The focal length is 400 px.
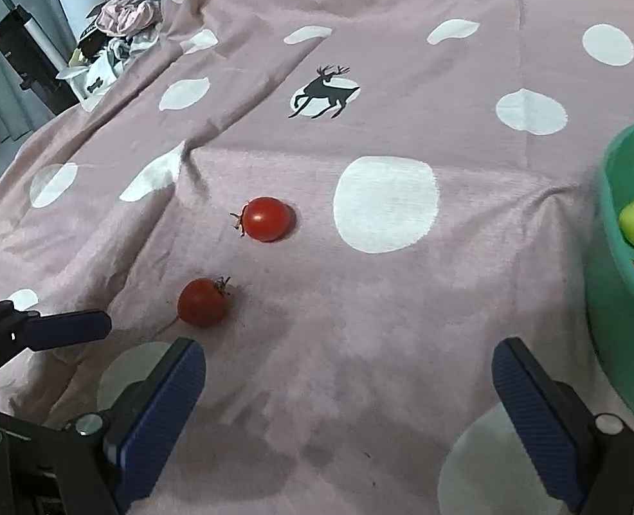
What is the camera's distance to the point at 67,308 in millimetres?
222

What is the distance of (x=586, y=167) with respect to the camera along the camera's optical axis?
0.801 ft

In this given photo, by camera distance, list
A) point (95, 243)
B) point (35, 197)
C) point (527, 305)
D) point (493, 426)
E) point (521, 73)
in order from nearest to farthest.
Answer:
point (493, 426)
point (527, 305)
point (95, 243)
point (521, 73)
point (35, 197)

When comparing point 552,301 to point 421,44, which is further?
point 421,44

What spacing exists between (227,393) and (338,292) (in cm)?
8.6

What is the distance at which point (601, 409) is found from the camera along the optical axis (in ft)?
0.476

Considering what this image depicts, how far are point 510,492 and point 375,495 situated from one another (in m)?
0.060

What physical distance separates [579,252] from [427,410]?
117 mm

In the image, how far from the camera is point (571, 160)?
0.826ft

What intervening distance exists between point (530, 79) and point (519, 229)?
0.732 feet

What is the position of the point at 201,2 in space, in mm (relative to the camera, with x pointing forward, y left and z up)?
(522, 197, 406)

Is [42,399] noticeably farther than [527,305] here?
Yes

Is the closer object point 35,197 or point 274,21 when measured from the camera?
point 35,197

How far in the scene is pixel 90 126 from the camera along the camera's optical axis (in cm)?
41.9

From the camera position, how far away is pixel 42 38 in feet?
3.149

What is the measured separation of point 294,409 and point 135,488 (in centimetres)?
12.9

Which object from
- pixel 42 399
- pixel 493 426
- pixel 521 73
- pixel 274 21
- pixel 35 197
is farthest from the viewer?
pixel 274 21

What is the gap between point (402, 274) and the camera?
0.228m

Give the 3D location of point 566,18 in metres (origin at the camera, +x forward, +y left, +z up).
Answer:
(0.346, -0.300, 0.292)

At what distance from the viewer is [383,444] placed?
170 millimetres

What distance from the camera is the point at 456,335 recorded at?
0.634 ft

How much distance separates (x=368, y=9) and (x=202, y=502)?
0.568 metres

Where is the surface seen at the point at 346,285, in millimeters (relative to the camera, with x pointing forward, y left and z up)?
(232, -17, -16)
